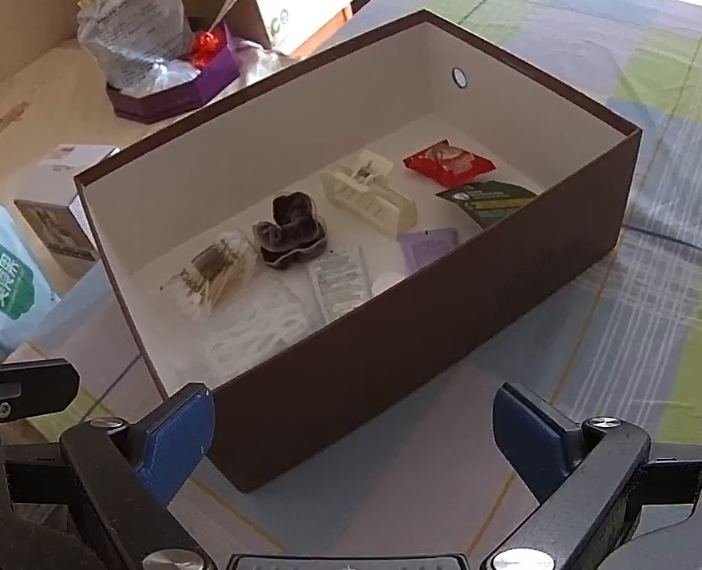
Point (143, 251) is at a depth of 20.1 in.
In the real scene, point (96, 378) and point (573, 488) are separated by 17.7 in, point to point.
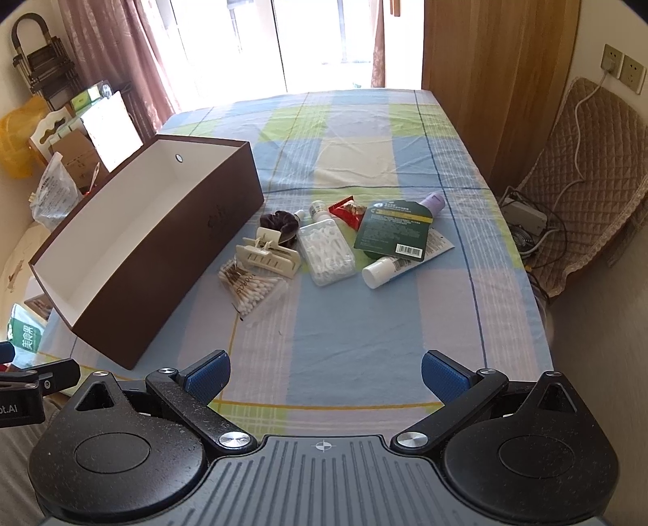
Point (378, 185) is at a depth of 19.3 in.
In the real scene, point (376, 27) and point (378, 185) are separated by 51.6 in, point to point.
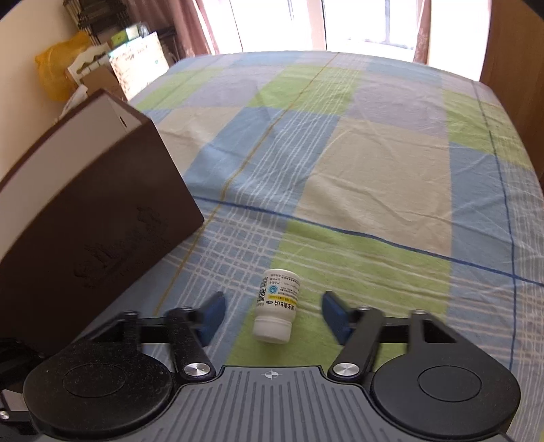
Point (90, 148) is at a depth of 12.0 in.
In the real scene, point (163, 49) and point (392, 125) are separated by 63.5 in, point to point.
